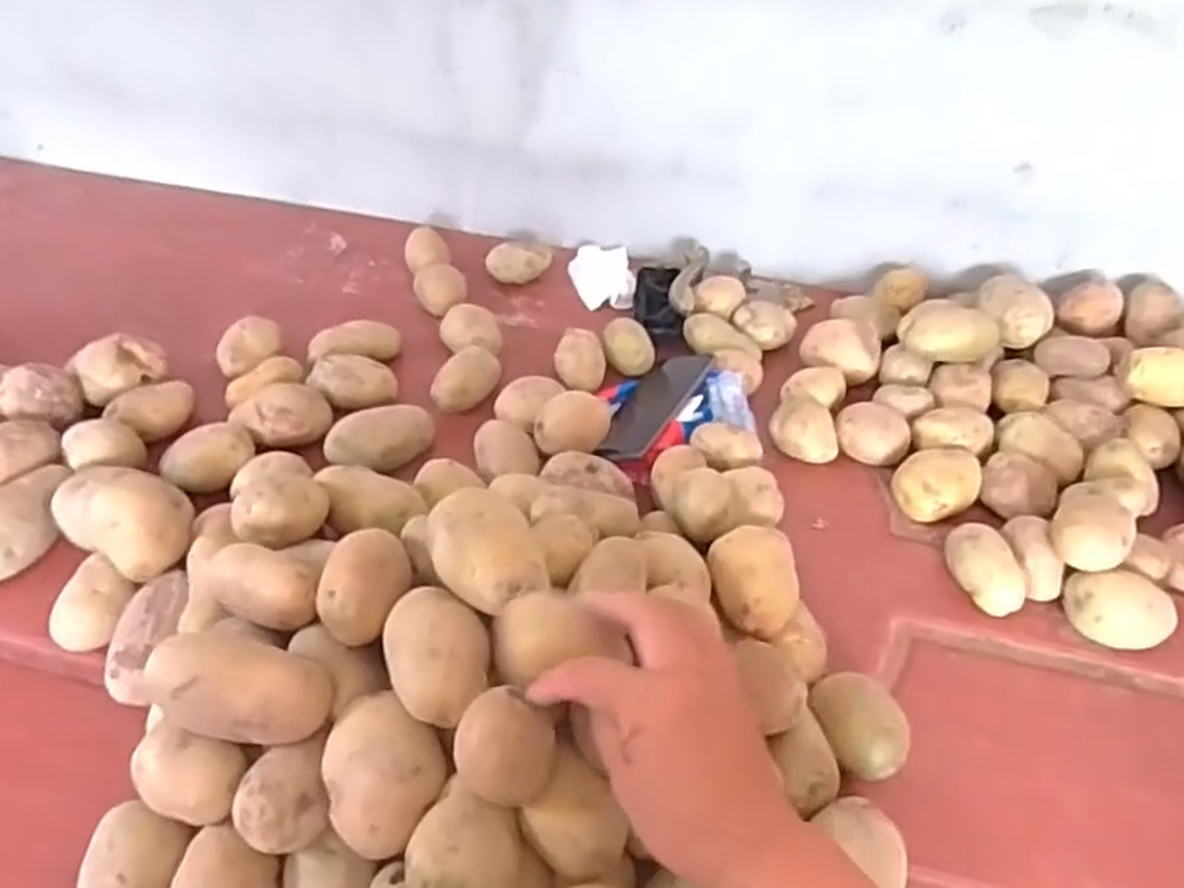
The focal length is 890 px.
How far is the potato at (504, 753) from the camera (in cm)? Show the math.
Opposite edges: (506, 686), (506, 806)
Real size ~ 6.4 cm
Size in pixels = 806 - 686 = 120 px
Depth = focal length * real size / size in pixels = 890 * 6.4 / 120 = 47.5 cm
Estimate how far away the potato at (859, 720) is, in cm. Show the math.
Opposite edges: (837, 672), (889, 777)
Real size ~ 7.6 cm
Size in pixels = sqrt((889 - 837)**2 + (777 - 672)**2) = 117 px
Depth = focal length * real size / size in pixels = 890 * 7.6 / 117 = 57.8 cm
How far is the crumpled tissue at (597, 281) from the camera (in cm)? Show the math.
Opposite edges: (569, 277), (635, 277)
Real size ~ 7.2 cm
Size in pixels = 635 - 569 = 66 px
Depth = focal length * real size / size in pixels = 890 * 7.2 / 66 = 97.1 cm
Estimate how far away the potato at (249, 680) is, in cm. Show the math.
Opposite edges: (143, 671), (331, 710)
Real size ~ 10.7 cm
Size in pixels = sqrt((331 - 143)**2 + (710 - 671)**2) = 192 px
Depth = focal length * real size / size in pixels = 890 * 10.7 / 192 = 49.6 cm
